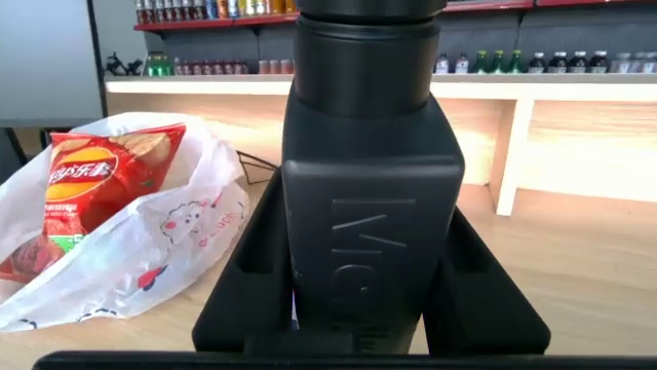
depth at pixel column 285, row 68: 173.2 cm
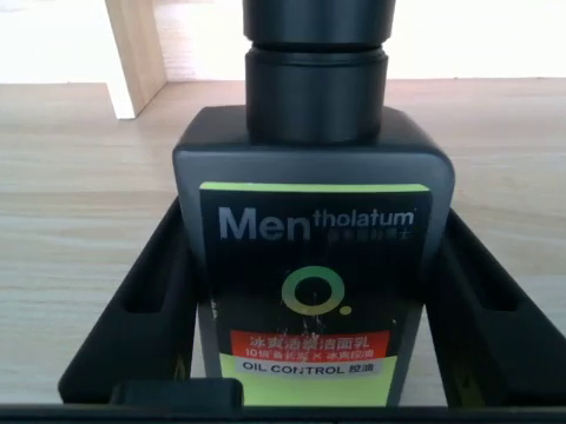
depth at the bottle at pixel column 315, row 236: 8.5 cm
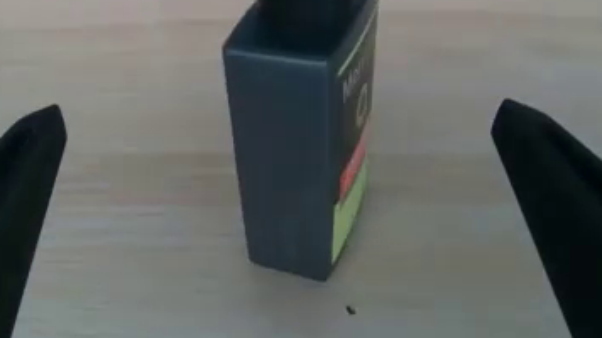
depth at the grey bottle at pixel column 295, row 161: 18.3 cm
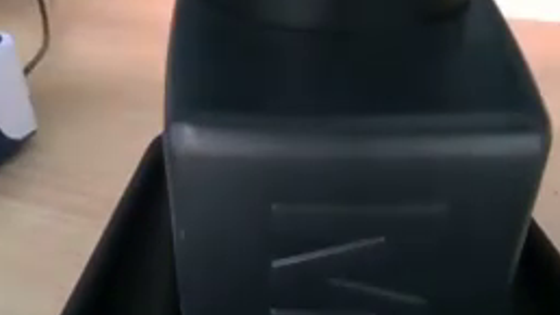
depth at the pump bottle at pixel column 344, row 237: 6.8 cm
